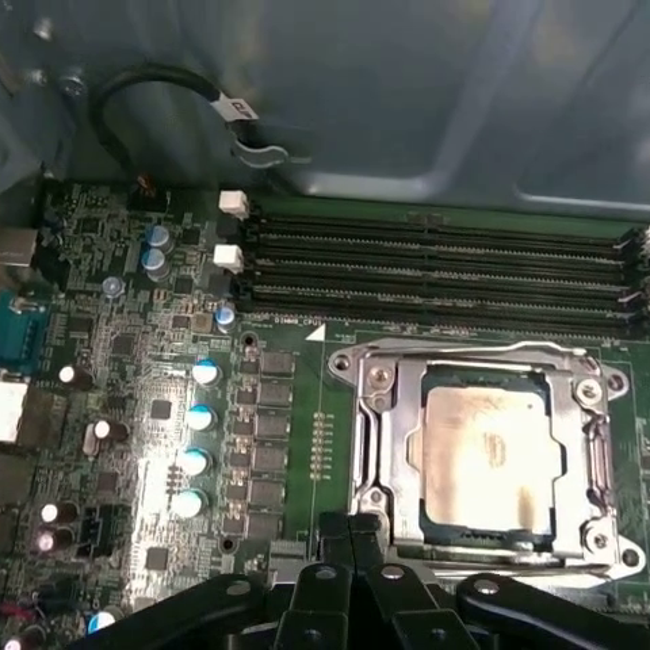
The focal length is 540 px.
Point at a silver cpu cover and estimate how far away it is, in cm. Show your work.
Pixel: (482, 470)
Edge pixels: (353, 460), (609, 465)
Apparent span = √((609 − 353)² + (465 − 460)²) = 256 px
True span ≈ 8.2 cm
Depth = focal length × true span ÷ apparent span = 540 × 8.2 ÷ 256 = 17.3 cm
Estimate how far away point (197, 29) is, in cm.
13.5
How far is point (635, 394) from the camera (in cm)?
18.3
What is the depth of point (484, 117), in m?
0.16
